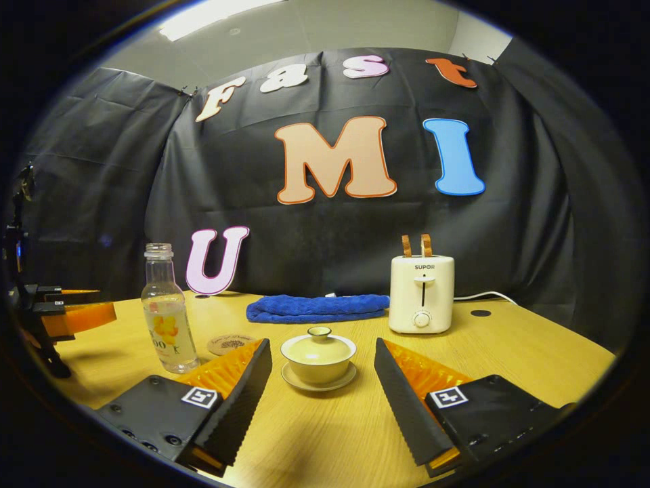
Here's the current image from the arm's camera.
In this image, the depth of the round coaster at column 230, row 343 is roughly 33 cm.
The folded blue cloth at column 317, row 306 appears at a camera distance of 52 cm.
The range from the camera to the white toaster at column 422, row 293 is 37 cm.
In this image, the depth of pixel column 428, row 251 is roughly 45 cm.
